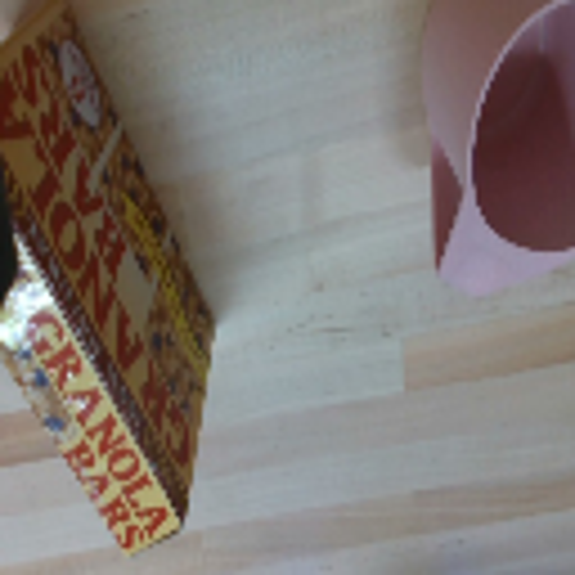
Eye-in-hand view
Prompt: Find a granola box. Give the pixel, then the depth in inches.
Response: (101, 316), 8.6 inches

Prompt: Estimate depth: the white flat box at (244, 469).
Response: No white flat box in view, so I can't say.

